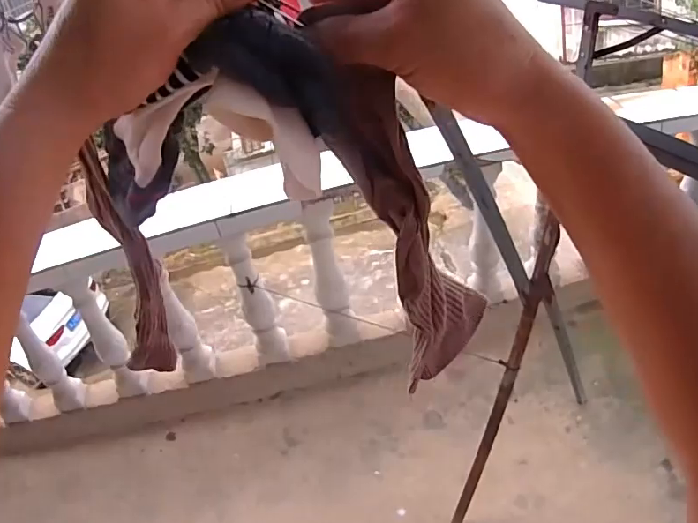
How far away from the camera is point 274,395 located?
1.87 m

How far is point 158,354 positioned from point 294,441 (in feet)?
4.75

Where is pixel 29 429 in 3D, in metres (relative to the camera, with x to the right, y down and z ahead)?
(-1.181, 0.614, 1.690)

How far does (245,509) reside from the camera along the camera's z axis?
152.7cm

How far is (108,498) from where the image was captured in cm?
156.2

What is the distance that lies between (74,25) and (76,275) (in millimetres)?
1580

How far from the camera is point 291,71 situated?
21.8 cm

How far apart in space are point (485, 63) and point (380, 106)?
0.06 meters

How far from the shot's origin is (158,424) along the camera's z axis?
1.79m

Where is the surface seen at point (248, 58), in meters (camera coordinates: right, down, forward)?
(-0.041, -0.085, 0.214)

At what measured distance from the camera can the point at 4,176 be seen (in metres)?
0.18

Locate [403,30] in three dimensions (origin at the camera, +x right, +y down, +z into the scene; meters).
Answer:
(0.024, -0.098, 0.215)

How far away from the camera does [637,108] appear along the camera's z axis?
5.171 feet

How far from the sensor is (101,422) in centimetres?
171.6

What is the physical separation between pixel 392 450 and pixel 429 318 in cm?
140.8

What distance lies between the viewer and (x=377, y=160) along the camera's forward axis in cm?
28.4
